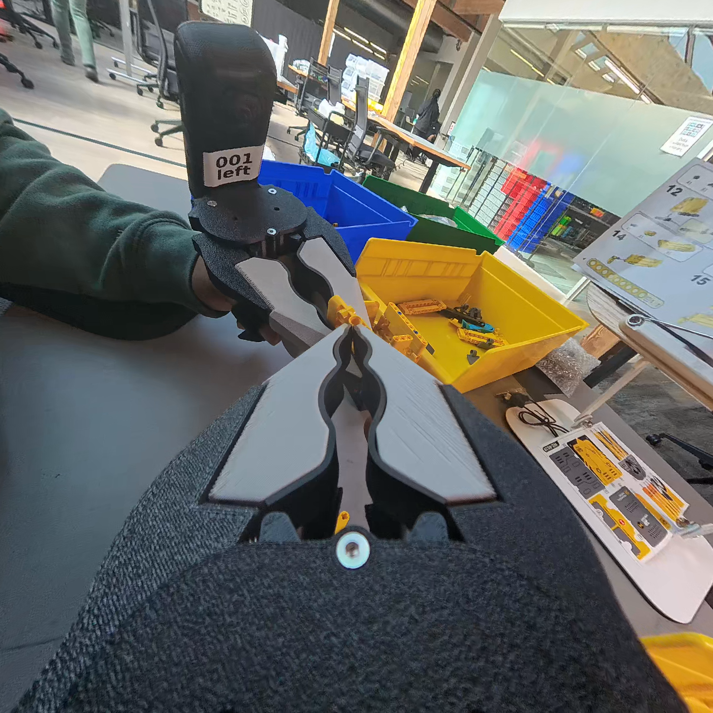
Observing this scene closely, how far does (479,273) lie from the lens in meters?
0.555

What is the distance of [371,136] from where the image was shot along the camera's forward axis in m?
4.011

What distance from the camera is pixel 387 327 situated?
1.136ft

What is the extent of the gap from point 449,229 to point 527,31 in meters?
6.120

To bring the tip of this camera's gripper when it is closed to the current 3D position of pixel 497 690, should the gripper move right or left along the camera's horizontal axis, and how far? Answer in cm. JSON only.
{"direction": "right", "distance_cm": 1.8}

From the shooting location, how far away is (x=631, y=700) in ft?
0.123

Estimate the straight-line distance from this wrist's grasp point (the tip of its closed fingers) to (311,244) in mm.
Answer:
85

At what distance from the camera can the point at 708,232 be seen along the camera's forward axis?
27.3 centimetres

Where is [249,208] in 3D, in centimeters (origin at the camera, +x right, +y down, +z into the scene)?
(-7.2, -10.0, 20.1)

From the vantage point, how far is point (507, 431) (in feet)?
1.196

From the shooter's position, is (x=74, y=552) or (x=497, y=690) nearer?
(x=497, y=690)

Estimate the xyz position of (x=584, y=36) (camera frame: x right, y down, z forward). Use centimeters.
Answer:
(278.3, -390.2, 364.9)

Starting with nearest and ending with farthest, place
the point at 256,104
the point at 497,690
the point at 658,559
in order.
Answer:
the point at 497,690, the point at 256,104, the point at 658,559

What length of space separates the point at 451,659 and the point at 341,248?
0.206 metres

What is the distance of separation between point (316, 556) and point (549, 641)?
3.5 cm

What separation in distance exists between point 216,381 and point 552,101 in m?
5.630

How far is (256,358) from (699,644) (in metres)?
0.340

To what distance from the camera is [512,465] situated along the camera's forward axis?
0.232ft

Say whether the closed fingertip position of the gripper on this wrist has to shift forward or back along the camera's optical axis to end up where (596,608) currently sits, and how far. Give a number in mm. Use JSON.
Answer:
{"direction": "back", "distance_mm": 105}

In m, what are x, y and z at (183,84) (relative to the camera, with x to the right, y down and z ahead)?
(-0.081, -0.128, 0.140)

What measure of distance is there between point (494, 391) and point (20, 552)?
0.453m

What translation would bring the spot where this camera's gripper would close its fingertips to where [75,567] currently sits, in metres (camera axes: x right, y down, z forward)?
(-0.149, 0.126, 0.006)

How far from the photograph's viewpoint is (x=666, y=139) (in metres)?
2.917

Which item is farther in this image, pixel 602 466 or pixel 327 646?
pixel 602 466

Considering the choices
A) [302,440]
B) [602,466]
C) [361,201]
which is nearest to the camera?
[302,440]

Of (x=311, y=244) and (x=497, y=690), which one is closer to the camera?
(x=497, y=690)

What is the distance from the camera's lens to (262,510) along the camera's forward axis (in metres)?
0.062
